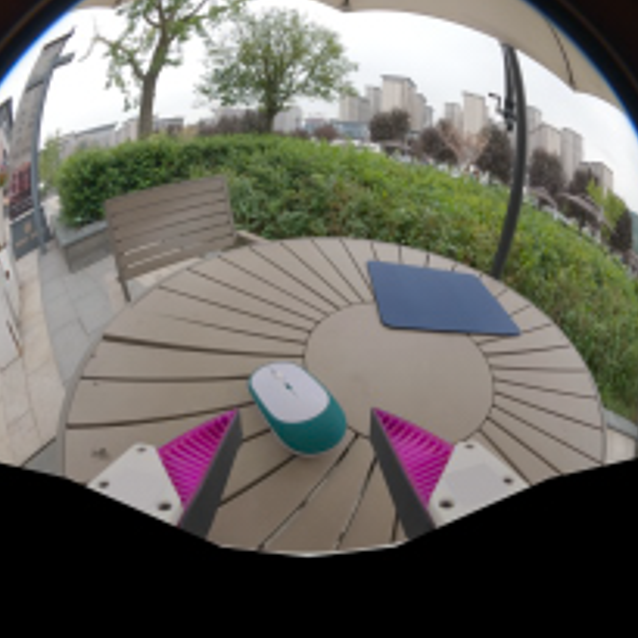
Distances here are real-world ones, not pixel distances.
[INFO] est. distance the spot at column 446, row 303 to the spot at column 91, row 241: 289.1 cm.
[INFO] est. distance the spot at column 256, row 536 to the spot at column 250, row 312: 27.1 cm.
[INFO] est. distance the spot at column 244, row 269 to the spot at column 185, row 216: 54.8 cm.
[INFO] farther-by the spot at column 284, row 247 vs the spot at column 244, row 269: 9.6 cm.
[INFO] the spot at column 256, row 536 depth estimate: 13.9 cm.
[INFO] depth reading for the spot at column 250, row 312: 35.2 cm.
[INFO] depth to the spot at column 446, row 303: 41.0 cm.
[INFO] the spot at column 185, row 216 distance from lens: 80.5 cm.
